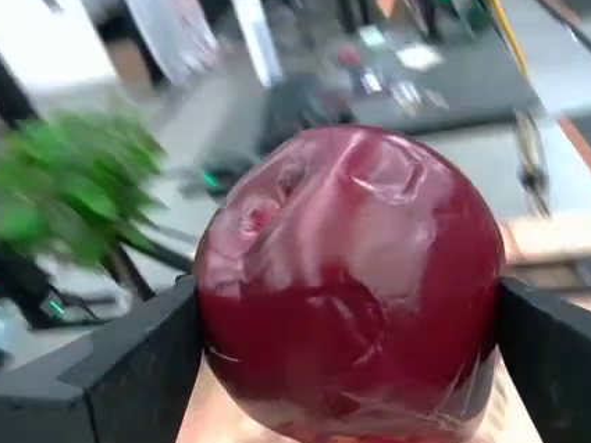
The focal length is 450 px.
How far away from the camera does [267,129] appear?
3.723 ft

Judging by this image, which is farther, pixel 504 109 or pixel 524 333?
pixel 504 109

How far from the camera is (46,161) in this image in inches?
18.19

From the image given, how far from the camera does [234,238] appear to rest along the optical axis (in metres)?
0.097

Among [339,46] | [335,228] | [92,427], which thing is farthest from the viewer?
[339,46]

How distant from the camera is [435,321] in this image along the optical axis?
0.285ft

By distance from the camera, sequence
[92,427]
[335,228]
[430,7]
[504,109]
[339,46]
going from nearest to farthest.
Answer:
1. [92,427]
2. [335,228]
3. [504,109]
4. [430,7]
5. [339,46]

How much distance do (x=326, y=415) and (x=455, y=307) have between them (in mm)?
34

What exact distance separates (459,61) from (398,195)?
1061 mm

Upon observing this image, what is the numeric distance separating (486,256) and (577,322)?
2.1cm

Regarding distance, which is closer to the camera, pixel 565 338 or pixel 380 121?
pixel 565 338

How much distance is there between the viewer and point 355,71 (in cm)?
113.8

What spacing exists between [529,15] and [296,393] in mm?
4356

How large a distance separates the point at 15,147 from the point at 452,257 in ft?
1.655

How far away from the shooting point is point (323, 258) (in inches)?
3.30

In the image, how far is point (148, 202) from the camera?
519 millimetres

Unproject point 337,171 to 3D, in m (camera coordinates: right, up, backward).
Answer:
(0.008, 0.010, -0.090)

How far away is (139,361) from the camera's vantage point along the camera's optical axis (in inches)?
2.85

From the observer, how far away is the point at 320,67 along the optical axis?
4.081 ft

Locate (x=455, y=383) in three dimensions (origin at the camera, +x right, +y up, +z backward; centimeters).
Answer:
(3.3, -3.4, -9.2)

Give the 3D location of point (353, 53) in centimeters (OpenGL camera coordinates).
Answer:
(16.3, 46.6, -123.6)

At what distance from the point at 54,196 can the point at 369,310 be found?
455 millimetres

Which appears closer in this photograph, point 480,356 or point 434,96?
point 480,356
